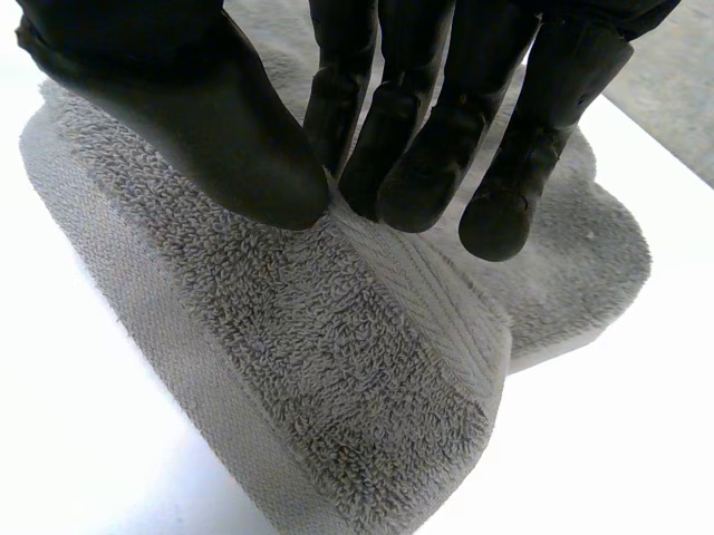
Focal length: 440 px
The depth of pixel x=703, y=140 is 592 millimetres.
The camera depth at pixel x=605, y=96 is 697 millimetres.
The distance between the camera and pixel x=661, y=58 comes out to 629 millimetres.
In this image, the depth of pixel x=662, y=95 is roughly 631 millimetres.
The distance from the camera to pixel x=698, y=120 is 596 millimetres.
The range from the camera to pixel x=687, y=146 is 607 millimetres.
